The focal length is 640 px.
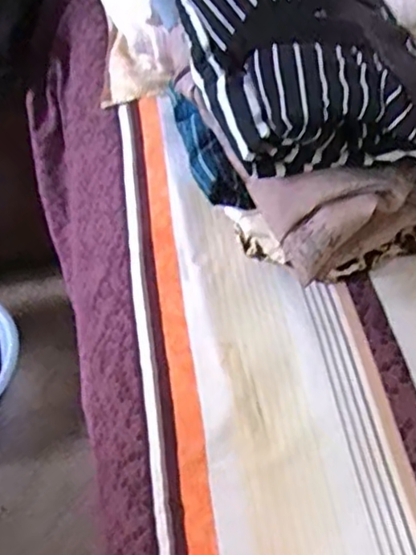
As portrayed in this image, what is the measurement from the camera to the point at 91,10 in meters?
0.903

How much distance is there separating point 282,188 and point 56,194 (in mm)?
592

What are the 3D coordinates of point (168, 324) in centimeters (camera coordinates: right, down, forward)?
(-3.5, 4.2, 57.6)

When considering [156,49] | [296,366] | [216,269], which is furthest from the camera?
[156,49]

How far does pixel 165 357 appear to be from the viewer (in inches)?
21.97

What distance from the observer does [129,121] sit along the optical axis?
29.85 inches

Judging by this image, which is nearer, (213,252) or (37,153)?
(213,252)

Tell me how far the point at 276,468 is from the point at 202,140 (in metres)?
0.294

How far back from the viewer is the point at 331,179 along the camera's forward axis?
516 mm

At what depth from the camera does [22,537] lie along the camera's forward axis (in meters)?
1.104

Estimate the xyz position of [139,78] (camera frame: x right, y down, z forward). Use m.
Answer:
(-0.082, -0.239, 0.764)

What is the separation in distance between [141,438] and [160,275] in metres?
0.151

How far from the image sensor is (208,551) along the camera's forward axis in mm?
459

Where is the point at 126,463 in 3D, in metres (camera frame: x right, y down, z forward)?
(-0.068, 0.156, 0.547)

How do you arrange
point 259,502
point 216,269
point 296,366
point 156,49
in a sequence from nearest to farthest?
point 259,502
point 296,366
point 216,269
point 156,49

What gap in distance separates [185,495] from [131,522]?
0.179ft

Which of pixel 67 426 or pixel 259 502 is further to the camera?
pixel 67 426

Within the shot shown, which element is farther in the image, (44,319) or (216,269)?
(44,319)

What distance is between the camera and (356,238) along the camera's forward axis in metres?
0.527

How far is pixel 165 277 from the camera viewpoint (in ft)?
1.983

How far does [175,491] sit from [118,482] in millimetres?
68

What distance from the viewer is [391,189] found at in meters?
0.518

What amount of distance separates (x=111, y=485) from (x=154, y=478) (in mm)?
66
